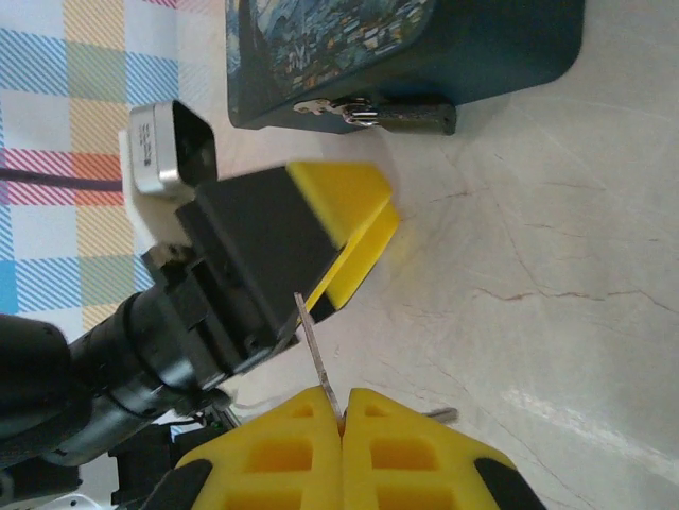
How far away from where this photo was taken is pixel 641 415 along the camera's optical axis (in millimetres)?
140

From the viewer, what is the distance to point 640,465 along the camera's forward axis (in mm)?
141

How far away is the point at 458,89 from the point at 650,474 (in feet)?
0.506

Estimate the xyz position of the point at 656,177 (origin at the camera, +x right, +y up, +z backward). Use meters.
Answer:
(0.103, 0.025, -0.132)

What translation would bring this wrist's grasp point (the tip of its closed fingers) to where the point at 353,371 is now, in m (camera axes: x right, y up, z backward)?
(0.012, -0.045, -0.197)

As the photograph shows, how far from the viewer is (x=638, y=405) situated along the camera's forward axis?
0.460 ft

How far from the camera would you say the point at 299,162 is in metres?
0.145

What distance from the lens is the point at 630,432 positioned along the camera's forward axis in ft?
0.467

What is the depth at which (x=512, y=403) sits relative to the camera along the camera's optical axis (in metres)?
0.182

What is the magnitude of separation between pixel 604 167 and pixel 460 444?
12.4 centimetres

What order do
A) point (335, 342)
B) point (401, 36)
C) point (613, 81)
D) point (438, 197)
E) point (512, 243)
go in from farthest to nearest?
point (335, 342) → point (438, 197) → point (512, 243) → point (613, 81) → point (401, 36)

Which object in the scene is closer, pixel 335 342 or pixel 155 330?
pixel 155 330

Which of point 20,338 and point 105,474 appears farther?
point 105,474

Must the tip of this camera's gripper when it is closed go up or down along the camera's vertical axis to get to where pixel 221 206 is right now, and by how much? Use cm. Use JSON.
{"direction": "up", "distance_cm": 5.2}

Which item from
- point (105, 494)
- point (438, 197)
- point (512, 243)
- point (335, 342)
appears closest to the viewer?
point (512, 243)

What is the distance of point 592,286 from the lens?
0.494 ft

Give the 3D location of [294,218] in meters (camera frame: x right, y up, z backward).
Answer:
(-0.014, 0.013, -0.142)

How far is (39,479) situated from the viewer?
202 millimetres

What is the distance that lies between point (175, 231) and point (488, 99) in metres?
0.150

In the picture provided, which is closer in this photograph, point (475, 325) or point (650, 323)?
point (650, 323)

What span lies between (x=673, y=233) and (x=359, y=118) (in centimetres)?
12.8

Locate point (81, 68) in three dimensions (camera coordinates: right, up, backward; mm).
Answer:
(-413, 306, -672)

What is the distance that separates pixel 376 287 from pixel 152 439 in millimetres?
382

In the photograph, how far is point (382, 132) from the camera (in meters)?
0.248

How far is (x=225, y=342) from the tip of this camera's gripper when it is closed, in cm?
6.8

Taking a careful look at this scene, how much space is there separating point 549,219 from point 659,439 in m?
0.083

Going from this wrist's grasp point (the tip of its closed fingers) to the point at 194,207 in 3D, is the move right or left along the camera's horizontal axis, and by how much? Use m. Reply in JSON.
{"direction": "left", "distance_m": 0.052}
